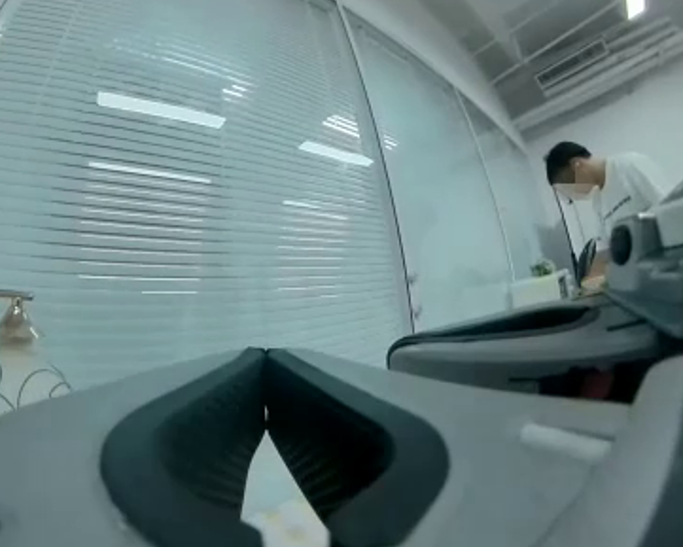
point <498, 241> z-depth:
155.3 cm
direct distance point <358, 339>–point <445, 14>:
306.8 cm
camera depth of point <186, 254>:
45.9 cm
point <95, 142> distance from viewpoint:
34.4 cm
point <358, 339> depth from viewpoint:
73.1 cm
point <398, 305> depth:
85.8 cm
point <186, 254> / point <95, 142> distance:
27.1 cm
